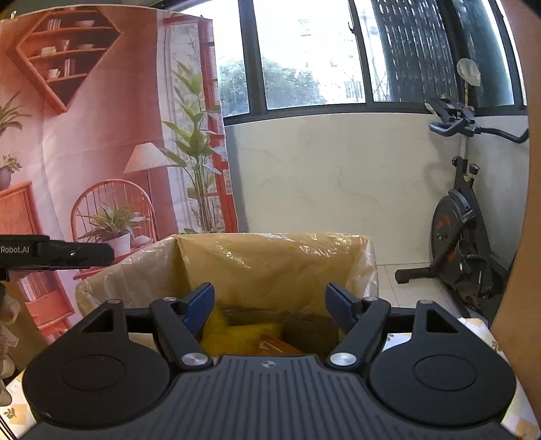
distance from the printed backdrop near (85, 135) to point (264, 36) is roughly 135.1 cm
The camera sees point (144, 227) at a depth of 106.9 cm.
The range offset of point (453, 204) beyond the printed backdrop near (85, 135) is 22.3 cm.
The direct distance between point (144, 227) and point (64, 315) works out to 56.9 cm.
The camera's distance to point (64, 315) comes out to 76.2 cm.
